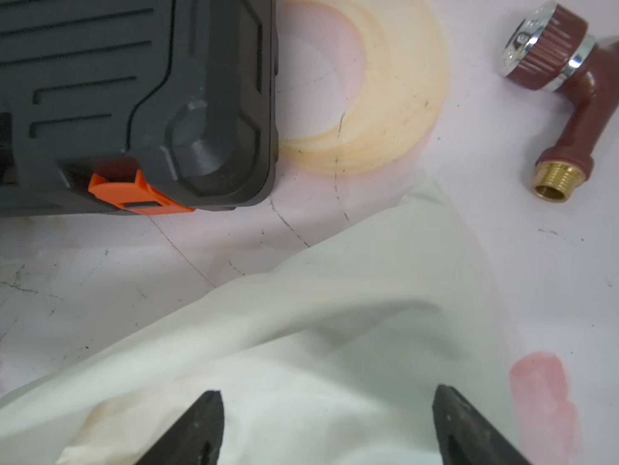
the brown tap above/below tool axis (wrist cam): 105 mm up
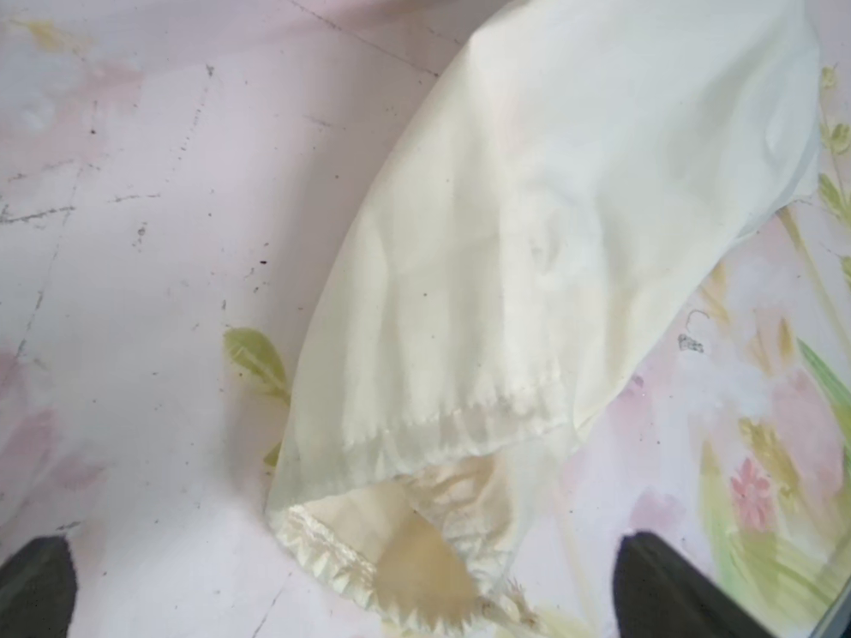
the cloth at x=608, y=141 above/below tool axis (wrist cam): 25 mm up
